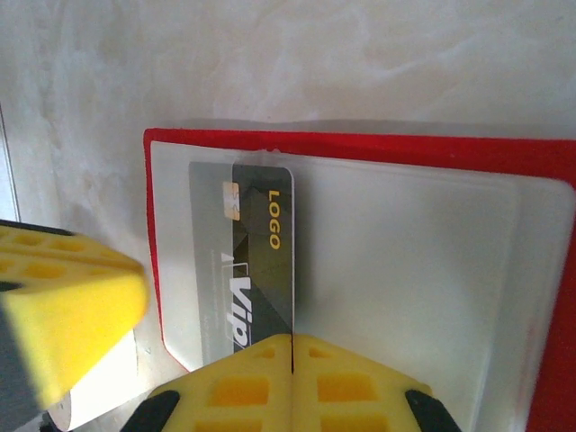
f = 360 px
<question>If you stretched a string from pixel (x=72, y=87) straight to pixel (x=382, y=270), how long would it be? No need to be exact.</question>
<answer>0.22m</answer>
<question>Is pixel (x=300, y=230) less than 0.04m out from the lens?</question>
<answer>nope</answer>
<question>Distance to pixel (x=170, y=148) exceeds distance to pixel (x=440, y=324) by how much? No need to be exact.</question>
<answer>0.06m</answer>
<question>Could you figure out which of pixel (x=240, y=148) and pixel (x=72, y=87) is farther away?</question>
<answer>pixel (x=72, y=87)</answer>
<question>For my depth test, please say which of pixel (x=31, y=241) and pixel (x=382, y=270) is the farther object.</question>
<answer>pixel (x=31, y=241)</answer>
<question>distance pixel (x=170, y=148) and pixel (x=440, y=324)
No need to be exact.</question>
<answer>0.11m</answer>
